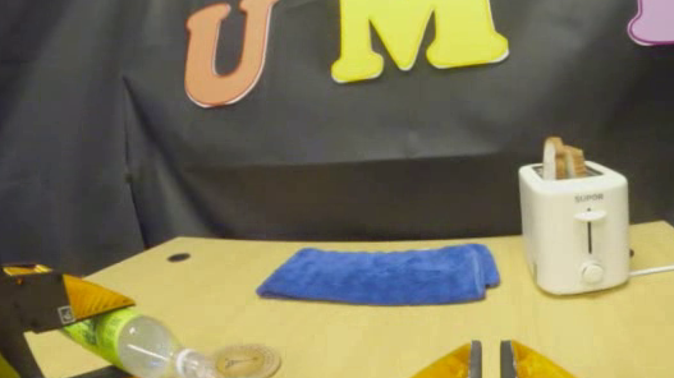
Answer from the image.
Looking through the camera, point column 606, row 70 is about 51.7 cm away.
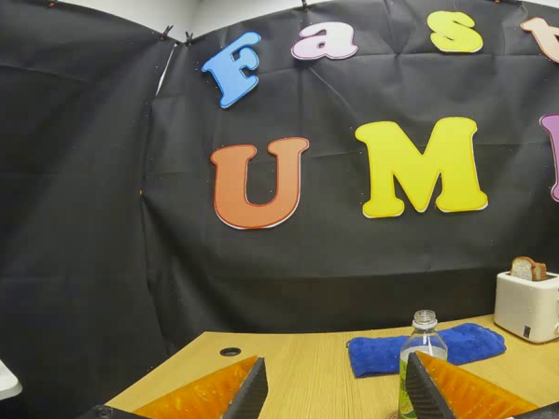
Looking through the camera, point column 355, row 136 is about 73.3 cm away.
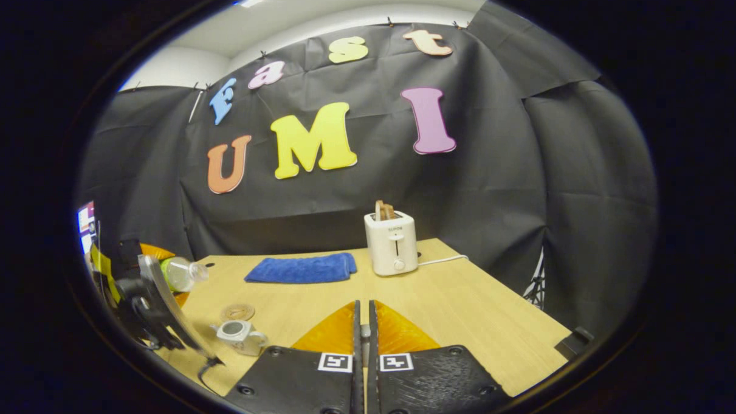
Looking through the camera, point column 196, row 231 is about 80.7 cm away.
